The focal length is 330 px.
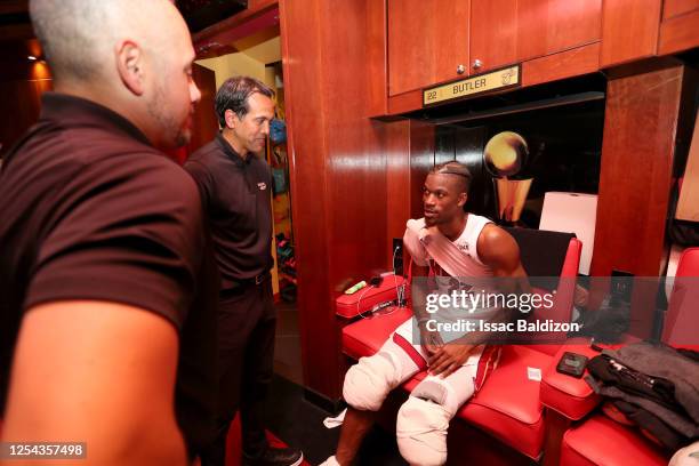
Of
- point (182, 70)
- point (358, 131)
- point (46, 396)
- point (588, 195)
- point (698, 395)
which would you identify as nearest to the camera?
point (46, 396)

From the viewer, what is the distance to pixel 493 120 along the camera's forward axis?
203 cm

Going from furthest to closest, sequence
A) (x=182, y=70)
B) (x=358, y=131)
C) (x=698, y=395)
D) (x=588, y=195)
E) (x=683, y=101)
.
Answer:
(x=358, y=131)
(x=588, y=195)
(x=683, y=101)
(x=698, y=395)
(x=182, y=70)

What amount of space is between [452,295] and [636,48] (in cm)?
117

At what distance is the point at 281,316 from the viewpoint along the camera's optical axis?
11.2ft

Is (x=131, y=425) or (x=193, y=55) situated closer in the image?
(x=131, y=425)

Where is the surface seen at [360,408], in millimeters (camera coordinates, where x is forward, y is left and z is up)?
(1420, -46, -746)

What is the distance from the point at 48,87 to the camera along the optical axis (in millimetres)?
3330

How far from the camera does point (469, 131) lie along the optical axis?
7.07ft

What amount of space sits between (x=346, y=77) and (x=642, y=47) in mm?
1273

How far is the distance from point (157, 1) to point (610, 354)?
5.04 ft

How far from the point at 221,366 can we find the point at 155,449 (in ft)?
3.61

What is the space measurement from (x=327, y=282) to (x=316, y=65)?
117cm

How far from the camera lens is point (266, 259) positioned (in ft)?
4.93

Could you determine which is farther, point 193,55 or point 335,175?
point 335,175

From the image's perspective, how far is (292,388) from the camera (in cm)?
231

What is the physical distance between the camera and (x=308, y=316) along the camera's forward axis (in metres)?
2.07

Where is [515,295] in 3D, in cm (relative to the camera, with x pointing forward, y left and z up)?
(153, -76, -28)

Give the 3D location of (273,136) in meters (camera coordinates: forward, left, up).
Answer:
(3.10, 0.71, 0.90)

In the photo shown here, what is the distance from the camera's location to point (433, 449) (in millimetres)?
1188

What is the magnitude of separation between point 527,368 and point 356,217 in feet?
3.81

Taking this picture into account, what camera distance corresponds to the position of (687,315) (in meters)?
1.23

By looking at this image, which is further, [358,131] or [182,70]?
[358,131]
